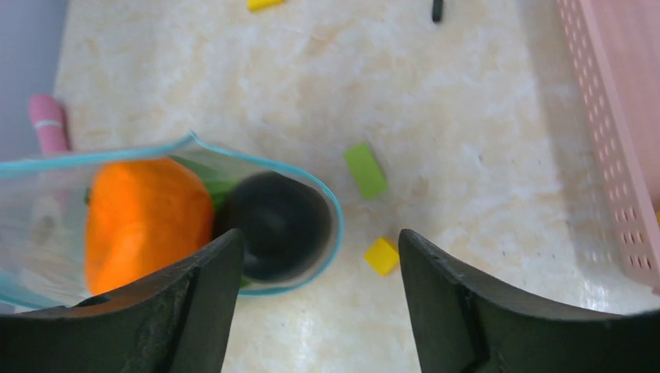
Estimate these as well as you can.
Can you estimate how long the green block at (x=360, y=159) is, in centimetres? Tell me briefly.

Roughly 5.2 cm.

Set the gripper width for the green block at (x=360, y=159): how wide is it, in centimetres? Tell me briefly.

2.6 cm

What depth would a depth sensor at the camera report for the green block at (x=360, y=159), in centimetres? Tell me briefly.

About 32.5 cm from the camera.

Along the viewing direction, how far away is the orange at (x=149, y=214), in centimetres? Answer in a sentence.

I'd say 16.6 cm.

